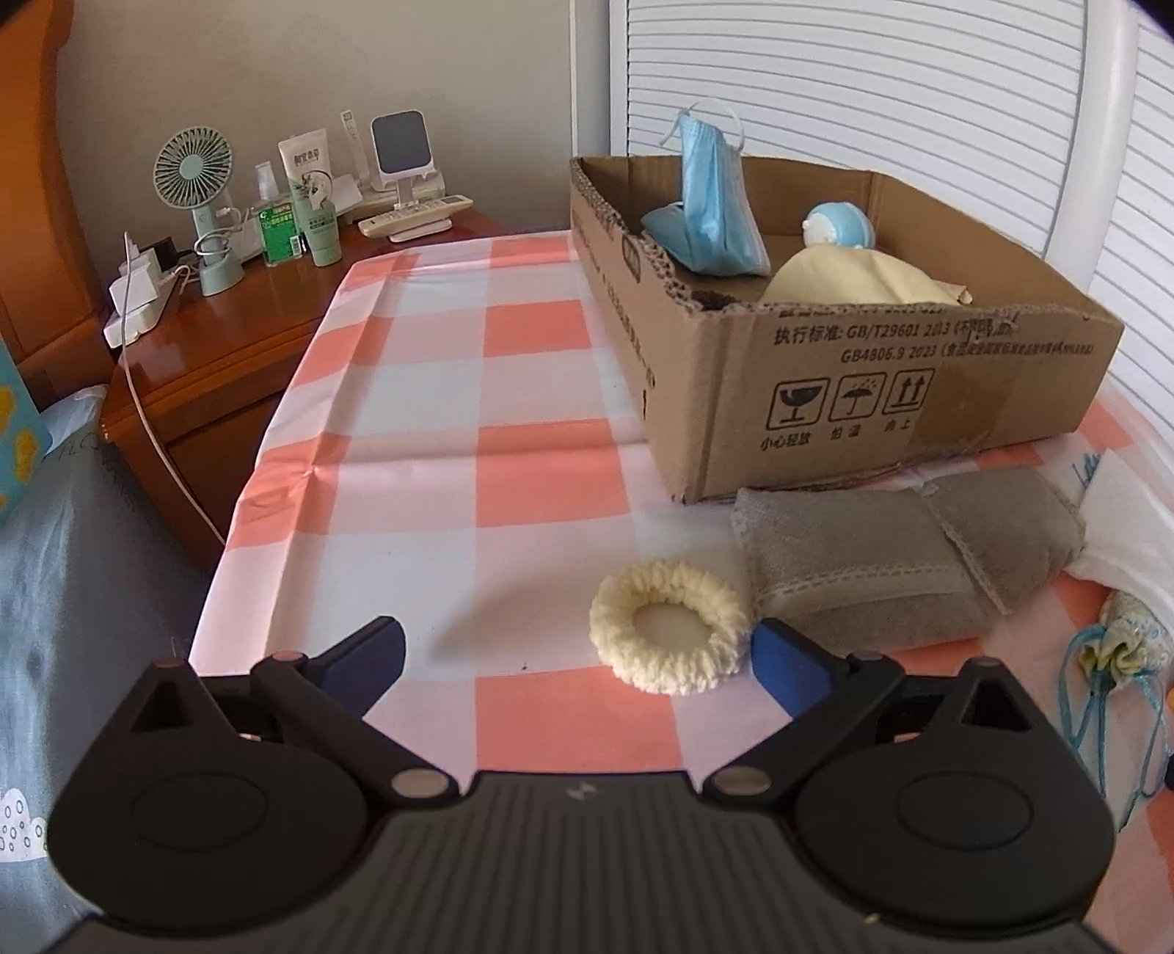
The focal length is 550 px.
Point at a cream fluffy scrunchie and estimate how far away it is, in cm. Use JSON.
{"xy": [650, 667], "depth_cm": 14.5}
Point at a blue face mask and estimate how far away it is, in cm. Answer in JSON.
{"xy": [711, 233], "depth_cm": 26.7}
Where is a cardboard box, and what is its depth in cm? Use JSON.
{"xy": [748, 395], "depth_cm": 15.6}
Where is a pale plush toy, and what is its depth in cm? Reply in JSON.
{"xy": [833, 223], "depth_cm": 28.5}
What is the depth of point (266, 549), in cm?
17.9
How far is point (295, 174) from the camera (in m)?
0.44
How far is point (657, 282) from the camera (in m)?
0.15
